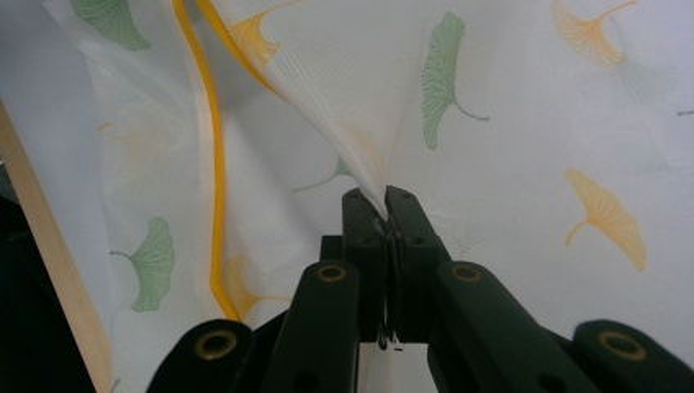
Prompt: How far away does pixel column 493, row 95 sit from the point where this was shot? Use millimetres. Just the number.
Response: 218

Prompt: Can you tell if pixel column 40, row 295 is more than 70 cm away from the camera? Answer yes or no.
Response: no

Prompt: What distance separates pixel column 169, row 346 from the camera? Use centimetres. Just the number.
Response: 20.2

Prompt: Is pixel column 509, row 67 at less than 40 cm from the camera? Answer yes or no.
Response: yes

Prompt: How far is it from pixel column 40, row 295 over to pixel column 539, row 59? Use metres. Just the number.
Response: 0.428

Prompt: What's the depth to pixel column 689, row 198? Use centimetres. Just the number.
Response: 18.9

